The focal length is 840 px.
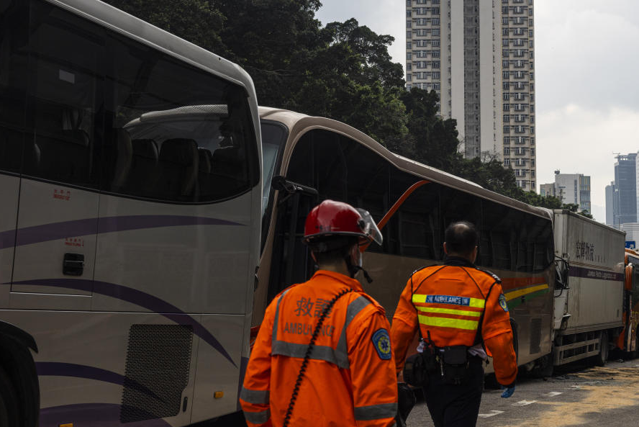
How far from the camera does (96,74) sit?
233 inches

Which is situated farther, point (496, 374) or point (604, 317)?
point (604, 317)

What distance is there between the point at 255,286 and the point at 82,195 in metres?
2.46

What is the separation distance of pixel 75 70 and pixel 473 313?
309 centimetres

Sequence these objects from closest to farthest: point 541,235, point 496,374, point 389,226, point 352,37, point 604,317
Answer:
1. point 496,374
2. point 389,226
3. point 541,235
4. point 604,317
5. point 352,37

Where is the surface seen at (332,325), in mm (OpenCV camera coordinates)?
(44, 381, 2888)

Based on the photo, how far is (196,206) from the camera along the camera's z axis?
6892mm

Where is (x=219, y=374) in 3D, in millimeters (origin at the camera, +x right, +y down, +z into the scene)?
(-832, 1351, 7155)

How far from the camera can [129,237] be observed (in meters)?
6.10

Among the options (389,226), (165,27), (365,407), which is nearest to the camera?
(365,407)

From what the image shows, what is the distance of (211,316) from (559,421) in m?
5.87

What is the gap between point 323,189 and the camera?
9.46m

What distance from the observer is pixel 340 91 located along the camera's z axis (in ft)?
120

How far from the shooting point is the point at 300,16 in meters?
38.7

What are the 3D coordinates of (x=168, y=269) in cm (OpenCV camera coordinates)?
(-116, 43, 652)

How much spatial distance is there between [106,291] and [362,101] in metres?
32.8

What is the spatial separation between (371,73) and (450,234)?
58.8 m

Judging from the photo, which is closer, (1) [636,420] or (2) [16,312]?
(2) [16,312]

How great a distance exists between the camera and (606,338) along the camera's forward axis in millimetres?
23443

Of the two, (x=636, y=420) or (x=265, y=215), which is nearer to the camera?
(x=265, y=215)

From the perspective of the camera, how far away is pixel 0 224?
16.4 ft

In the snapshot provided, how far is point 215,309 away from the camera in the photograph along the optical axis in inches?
281

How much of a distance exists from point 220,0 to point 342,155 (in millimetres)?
28956
